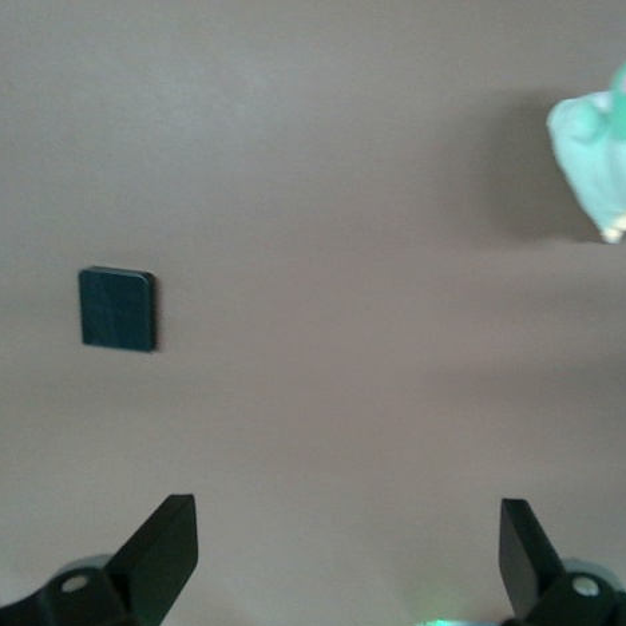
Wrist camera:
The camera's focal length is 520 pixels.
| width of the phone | 7.8 centimeters. |
